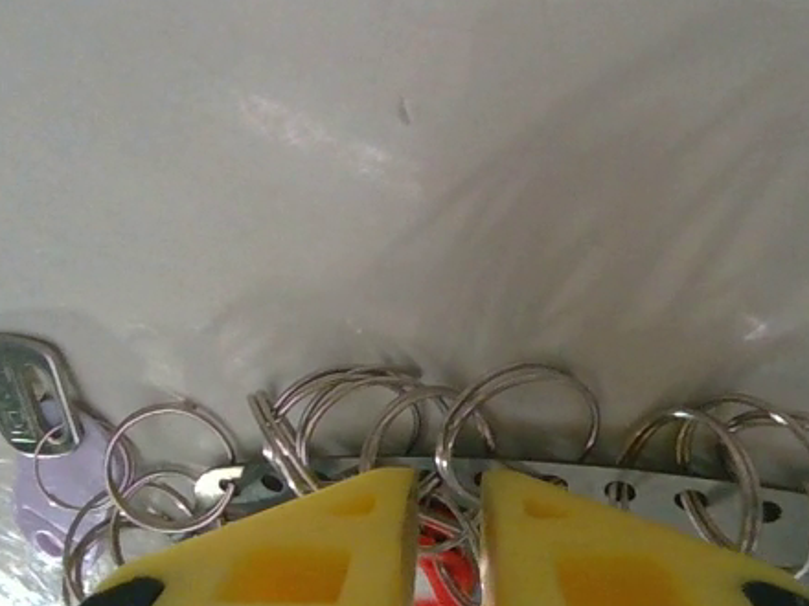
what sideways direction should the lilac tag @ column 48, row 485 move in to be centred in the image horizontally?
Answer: Right.
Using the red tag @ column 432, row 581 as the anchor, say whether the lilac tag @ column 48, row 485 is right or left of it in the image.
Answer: Left.
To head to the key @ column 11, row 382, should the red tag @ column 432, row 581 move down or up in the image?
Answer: Up.
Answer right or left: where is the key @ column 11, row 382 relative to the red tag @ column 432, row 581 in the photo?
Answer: Left.
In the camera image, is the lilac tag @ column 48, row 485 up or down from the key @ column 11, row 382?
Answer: Down.
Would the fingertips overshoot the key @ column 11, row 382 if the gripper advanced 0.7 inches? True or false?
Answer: False.
